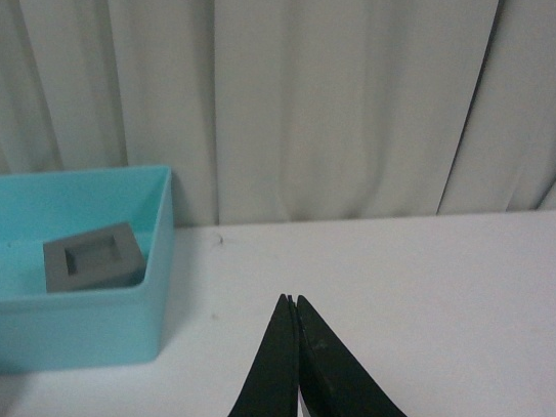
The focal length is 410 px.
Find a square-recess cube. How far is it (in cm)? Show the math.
Position in the image: (102, 257)
Edge pixels: (45, 261), (141, 253)
Span in the image = √((141 - 45)² + (261 - 253)²) = 96 px
Physical span ≈ 9.4 cm
Depth = focal length · physical span / span in the image = 410 · 9.4 / 96 = 40.1 cm
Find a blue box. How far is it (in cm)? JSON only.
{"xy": [104, 334], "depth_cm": 35.8}
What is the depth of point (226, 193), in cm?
55.6
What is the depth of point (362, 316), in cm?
43.9
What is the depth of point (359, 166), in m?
0.552
